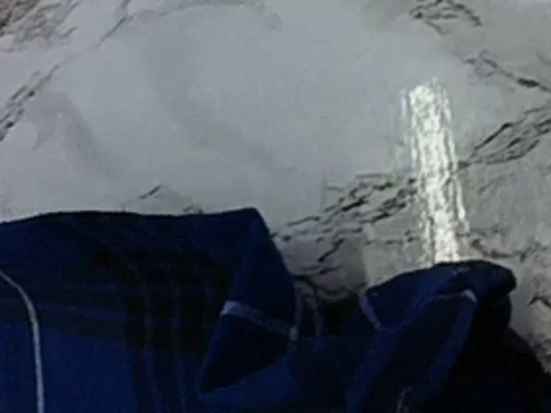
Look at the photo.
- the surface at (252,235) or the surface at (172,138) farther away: the surface at (172,138)
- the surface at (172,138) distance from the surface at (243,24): 5 centimeters
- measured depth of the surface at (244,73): 22 centimeters
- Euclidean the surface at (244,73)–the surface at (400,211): 7 centimeters
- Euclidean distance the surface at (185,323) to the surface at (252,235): 3 centimeters
